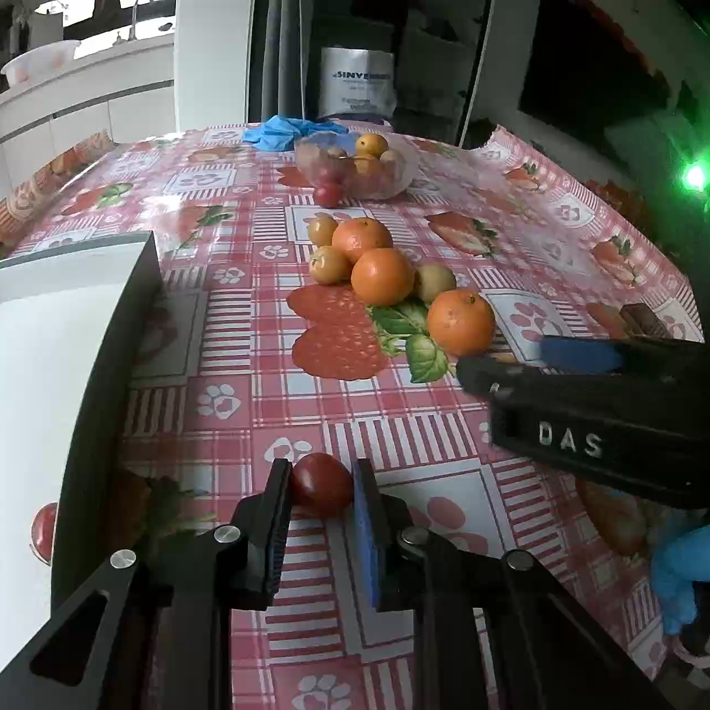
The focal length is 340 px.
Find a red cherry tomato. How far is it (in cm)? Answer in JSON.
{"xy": [319, 485], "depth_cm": 10.9}
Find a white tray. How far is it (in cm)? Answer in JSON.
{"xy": [113, 356], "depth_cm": 12.7}
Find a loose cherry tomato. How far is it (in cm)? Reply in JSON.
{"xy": [327, 194], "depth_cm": 26.7}
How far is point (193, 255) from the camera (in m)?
0.218
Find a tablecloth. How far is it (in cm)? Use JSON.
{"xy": [229, 334], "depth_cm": 17.3}
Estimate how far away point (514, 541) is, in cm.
11.7
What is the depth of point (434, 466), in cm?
13.8
